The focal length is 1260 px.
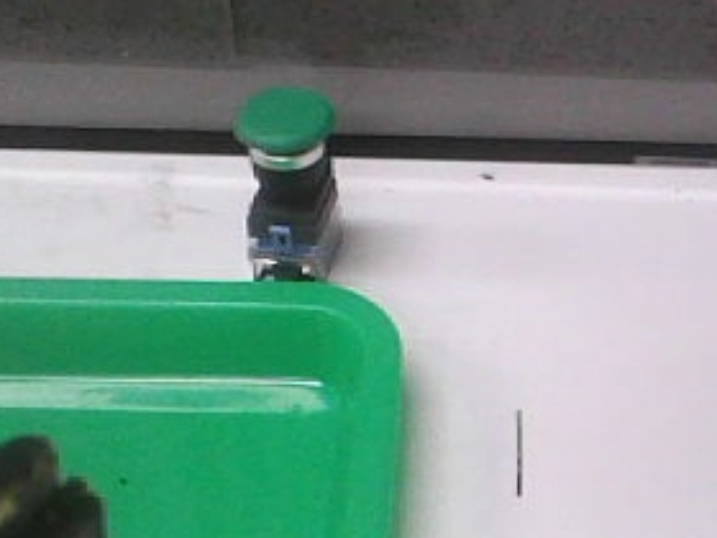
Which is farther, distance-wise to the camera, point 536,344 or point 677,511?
point 536,344

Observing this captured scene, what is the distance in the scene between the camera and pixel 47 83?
0.580 meters

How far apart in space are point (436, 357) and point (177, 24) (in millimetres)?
180

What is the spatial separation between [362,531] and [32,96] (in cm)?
28.7

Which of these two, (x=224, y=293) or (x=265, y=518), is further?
(x=224, y=293)

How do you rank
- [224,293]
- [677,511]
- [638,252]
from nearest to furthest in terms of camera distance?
1. [677,511]
2. [224,293]
3. [638,252]

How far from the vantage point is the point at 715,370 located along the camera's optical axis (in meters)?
0.478

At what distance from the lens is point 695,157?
0.577m

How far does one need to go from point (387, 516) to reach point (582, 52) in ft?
0.738

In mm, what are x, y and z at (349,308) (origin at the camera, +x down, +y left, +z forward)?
(14, 3, 467)

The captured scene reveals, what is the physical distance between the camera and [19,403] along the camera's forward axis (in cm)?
48.0

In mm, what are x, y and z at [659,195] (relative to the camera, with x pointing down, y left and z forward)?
(-32, -135, 556)

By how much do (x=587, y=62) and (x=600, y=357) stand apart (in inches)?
5.12

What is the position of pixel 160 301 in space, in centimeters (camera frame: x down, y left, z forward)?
(1.1, 7.2, 47.3)

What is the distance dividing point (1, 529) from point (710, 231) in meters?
0.471

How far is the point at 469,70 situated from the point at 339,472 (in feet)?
0.661

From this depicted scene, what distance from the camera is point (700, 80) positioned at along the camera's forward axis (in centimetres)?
54.6

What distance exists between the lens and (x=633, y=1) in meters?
0.507

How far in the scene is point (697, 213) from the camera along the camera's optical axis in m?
0.545

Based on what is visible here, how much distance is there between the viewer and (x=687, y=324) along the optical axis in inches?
19.57

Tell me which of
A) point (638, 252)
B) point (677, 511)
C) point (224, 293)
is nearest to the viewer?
point (677, 511)

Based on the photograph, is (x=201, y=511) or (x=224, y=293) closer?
(x=201, y=511)

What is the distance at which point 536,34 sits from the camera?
0.522 meters
